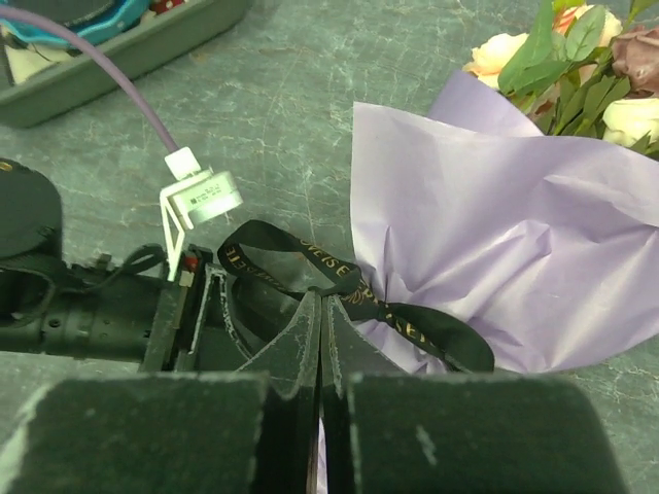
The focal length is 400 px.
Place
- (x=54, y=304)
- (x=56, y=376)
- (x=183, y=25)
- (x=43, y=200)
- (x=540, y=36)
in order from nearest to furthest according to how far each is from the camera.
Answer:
(x=43, y=200)
(x=54, y=304)
(x=540, y=36)
(x=56, y=376)
(x=183, y=25)

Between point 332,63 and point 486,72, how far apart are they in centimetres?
15.9

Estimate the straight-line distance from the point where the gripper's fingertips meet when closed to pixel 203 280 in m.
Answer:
0.13

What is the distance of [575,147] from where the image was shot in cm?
22.3

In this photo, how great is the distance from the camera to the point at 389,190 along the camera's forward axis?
27.3 centimetres

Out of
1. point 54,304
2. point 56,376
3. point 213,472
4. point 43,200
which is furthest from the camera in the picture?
point 56,376

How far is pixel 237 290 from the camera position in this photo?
352 millimetres

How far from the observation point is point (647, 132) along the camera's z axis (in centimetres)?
27.9

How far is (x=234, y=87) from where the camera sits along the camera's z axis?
0.42 meters

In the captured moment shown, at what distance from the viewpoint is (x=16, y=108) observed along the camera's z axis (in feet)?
1.29

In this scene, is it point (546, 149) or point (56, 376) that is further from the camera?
point (56, 376)

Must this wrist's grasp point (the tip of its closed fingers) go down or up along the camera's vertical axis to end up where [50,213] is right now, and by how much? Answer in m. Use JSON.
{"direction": "up", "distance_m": 0.037}

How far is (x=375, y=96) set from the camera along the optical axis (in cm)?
39.8

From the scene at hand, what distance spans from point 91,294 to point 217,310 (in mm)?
72

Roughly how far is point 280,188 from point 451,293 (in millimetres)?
185

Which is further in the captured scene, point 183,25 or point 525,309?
point 183,25

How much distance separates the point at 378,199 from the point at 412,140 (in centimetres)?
4.8

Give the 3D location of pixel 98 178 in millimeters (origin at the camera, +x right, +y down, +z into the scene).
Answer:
(-235, -71, 409)

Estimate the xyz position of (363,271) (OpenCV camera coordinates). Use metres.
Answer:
(0.028, 0.017, 0.305)

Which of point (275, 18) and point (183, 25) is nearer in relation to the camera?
point (183, 25)

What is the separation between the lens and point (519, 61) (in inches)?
12.46

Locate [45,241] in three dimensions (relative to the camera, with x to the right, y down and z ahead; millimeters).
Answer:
(-128, -3, 181)

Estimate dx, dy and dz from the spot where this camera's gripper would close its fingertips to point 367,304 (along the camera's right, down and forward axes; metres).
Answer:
(0.030, 0.019, 0.137)

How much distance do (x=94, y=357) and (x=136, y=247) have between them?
0.537 feet

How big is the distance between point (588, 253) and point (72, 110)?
1.660ft

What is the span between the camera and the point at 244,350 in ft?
0.84

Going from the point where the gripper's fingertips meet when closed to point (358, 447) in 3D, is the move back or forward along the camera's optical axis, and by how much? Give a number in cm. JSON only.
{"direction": "back", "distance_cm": 11.7}
